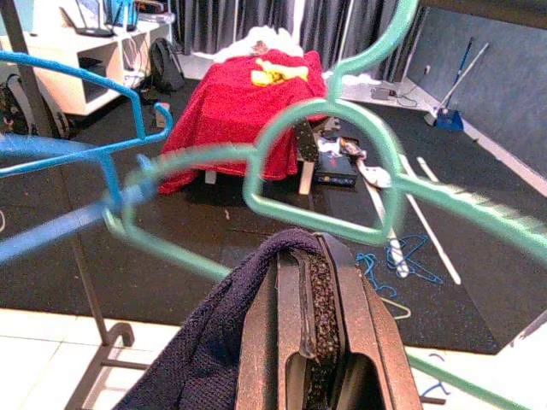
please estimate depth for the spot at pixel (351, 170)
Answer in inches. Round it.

68 inches

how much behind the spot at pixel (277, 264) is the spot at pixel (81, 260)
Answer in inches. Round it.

23 inches

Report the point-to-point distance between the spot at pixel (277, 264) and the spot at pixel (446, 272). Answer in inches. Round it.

55 inches

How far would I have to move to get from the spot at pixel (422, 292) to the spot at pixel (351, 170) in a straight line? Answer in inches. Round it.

29 inches

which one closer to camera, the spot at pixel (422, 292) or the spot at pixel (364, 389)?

the spot at pixel (364, 389)

